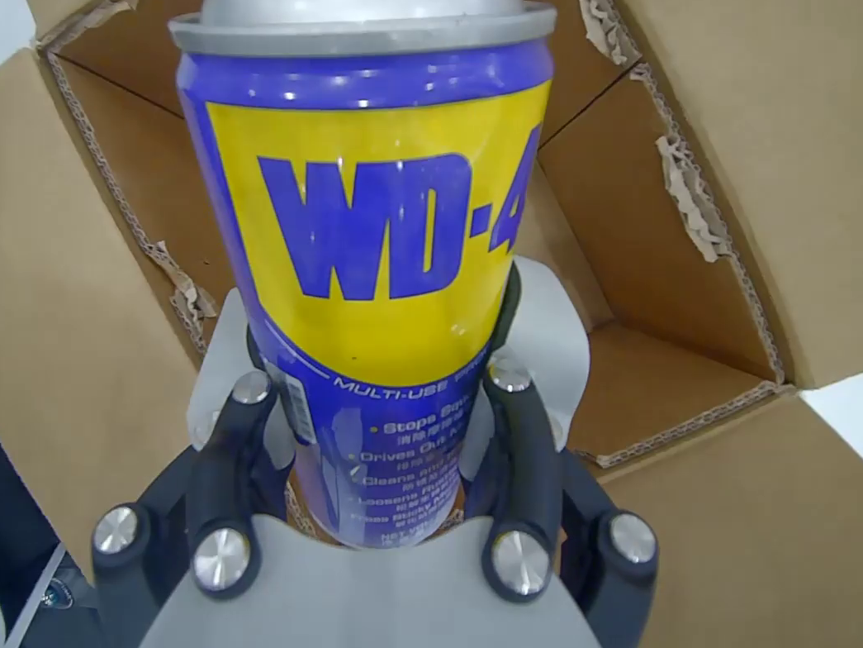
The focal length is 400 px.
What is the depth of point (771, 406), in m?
0.157
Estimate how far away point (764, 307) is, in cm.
15.4
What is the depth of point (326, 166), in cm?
5.7
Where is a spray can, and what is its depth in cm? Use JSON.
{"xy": [366, 69], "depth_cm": 5.1}
